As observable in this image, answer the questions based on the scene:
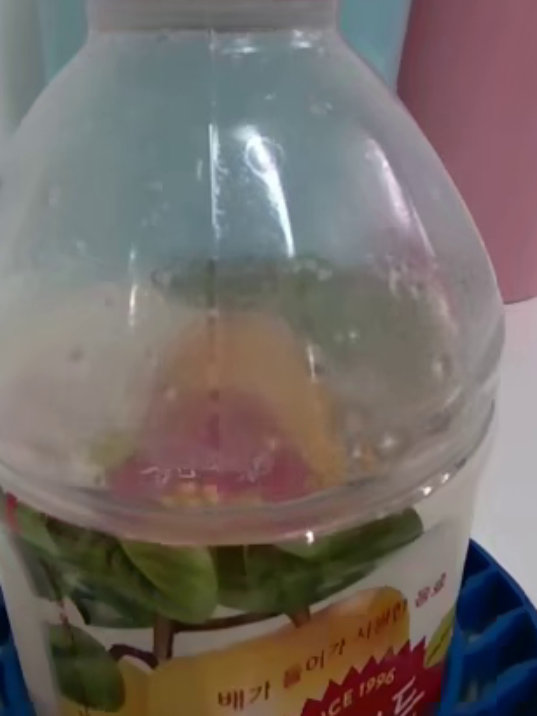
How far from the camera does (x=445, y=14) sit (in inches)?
12.30

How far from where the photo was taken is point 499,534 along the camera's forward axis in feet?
0.86

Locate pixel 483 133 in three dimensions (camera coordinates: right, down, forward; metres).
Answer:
(0.107, -0.112, 0.339)

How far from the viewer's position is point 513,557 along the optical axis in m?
0.25

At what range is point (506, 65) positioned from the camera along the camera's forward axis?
0.32 meters

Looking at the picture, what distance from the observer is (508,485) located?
0.927ft

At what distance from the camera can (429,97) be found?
33.6cm

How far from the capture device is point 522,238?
0.38m

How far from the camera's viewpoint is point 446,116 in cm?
33.7

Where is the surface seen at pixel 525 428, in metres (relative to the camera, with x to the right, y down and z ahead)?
(0.115, 0.031, 0.314)

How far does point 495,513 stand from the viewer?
26.9 centimetres

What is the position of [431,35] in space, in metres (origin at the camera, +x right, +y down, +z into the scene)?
(0.077, -0.153, 0.320)
